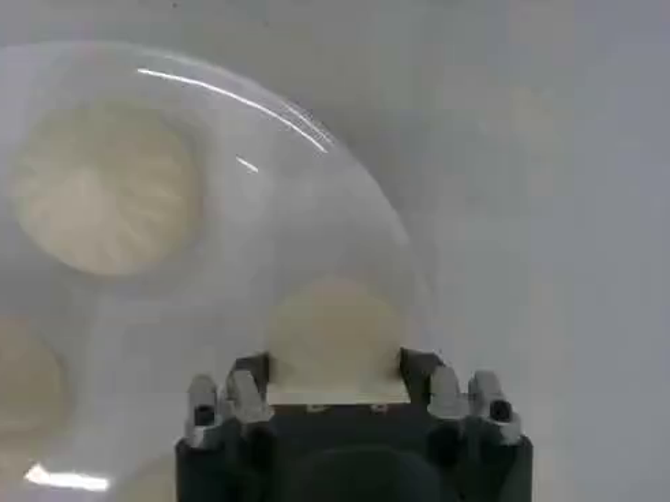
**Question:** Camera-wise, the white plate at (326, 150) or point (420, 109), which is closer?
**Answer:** The white plate at (326, 150)

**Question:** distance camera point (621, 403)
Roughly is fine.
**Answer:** 12 inches

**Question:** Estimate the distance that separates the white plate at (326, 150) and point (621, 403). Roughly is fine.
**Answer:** 10 inches

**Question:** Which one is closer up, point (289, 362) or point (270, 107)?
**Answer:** Point (289, 362)

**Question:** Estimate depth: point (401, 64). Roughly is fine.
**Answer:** 11 inches

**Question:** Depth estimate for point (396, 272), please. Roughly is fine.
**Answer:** 10 inches

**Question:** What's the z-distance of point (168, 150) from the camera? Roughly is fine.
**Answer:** 9 inches

